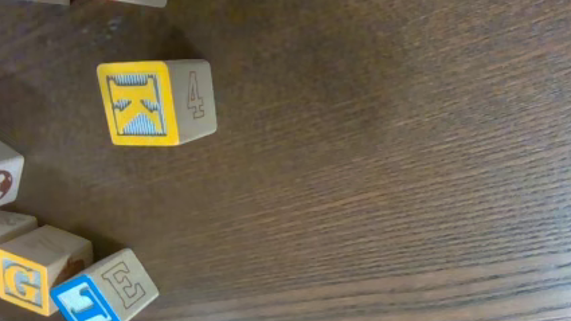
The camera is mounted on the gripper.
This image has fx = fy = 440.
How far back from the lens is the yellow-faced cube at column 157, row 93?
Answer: Maybe 15.5 cm.
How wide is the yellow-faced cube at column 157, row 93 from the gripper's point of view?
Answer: Around 4.1 cm, I'd say.
